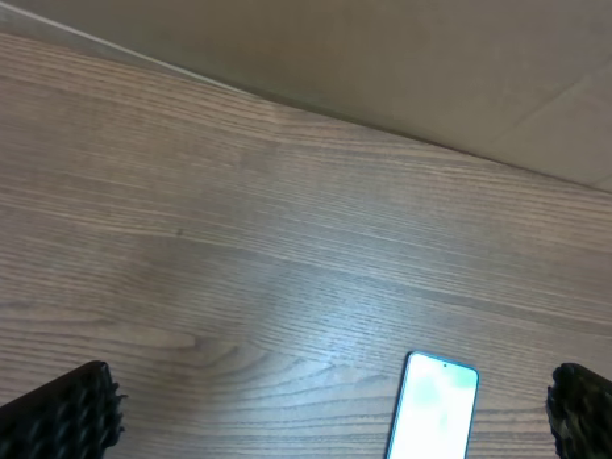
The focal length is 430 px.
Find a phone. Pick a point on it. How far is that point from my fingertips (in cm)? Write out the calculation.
Where the fingertips would meet: at (317, 387), depth ~ 9.5 cm
Phone: at (436, 401), depth ~ 41.0 cm
Forward = object depth - fingertip depth = 41.0 - 9.5 = 31.5 cm
Right of the fingertips ~ 11.1 cm
Down from the fingertips ~ 12.6 cm
Total distance = sqrt(forward**2 + right**2 + down**2) = sqrt(31.5**2 + 11.1**2 + 12.6**2) = 35.7 cm
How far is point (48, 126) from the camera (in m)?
0.41
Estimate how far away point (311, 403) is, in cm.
39.7
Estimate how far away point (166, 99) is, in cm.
43.7
